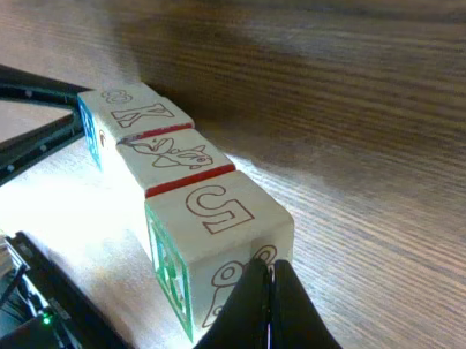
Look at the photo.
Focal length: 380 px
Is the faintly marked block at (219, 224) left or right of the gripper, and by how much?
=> About 1.1 centimetres left.
